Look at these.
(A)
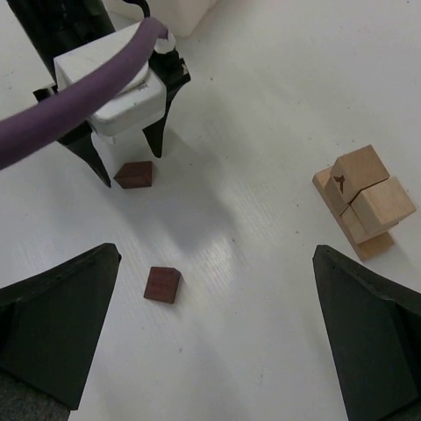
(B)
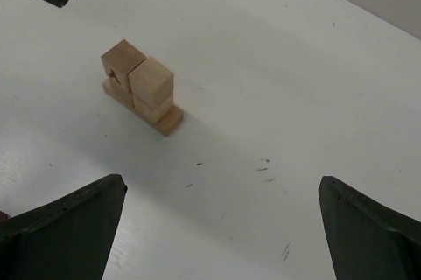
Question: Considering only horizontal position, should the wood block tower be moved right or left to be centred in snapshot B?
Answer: right

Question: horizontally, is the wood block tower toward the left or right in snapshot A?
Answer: right

